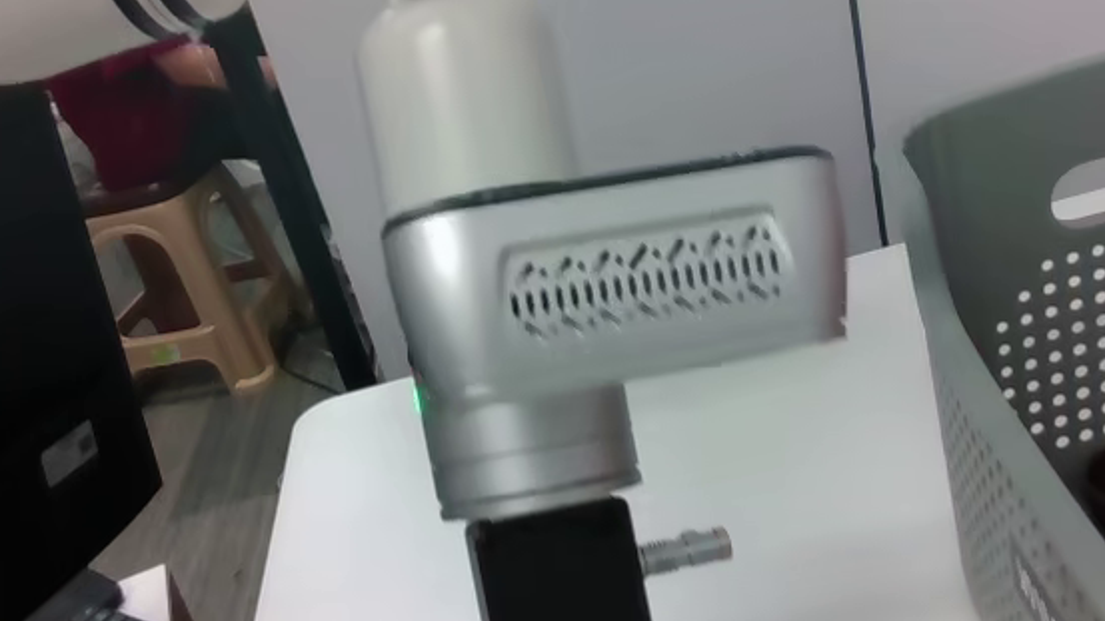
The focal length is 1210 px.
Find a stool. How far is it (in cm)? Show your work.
Pixel: (220, 334)
Edges: (169, 181), (231, 390)
Span in pixels = √((231 - 169)² + (390 - 181)²) = 218 px
Real span ≈ 43.4 cm
Distance = focal length · real span / span in pixels = 1210 · 43.4 / 218 = 240.9 cm
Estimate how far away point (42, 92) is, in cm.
79.8
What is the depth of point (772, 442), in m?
0.62
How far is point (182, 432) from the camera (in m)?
2.37
